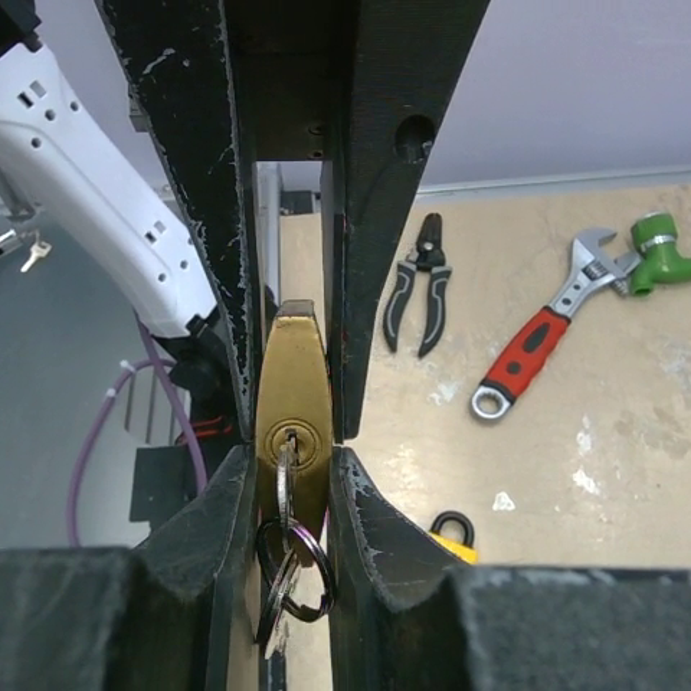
> What is the projected distance from the fingertips to the padlock along the approach direction, in meters? Leave out the unit.
0.161
> Is the padlock on the left or right of the gripper as seen in the photo?
right
